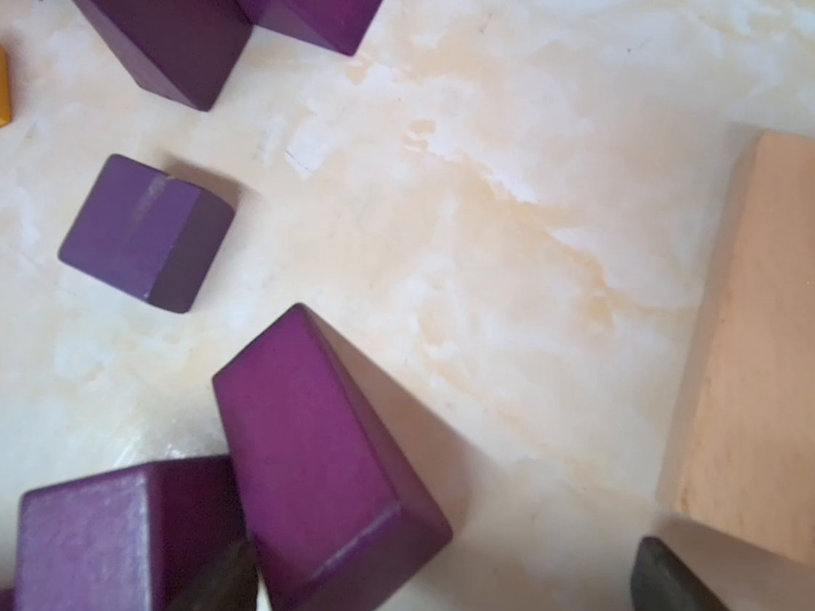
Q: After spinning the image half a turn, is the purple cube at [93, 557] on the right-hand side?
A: Yes.
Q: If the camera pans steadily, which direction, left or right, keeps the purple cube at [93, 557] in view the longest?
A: Left.
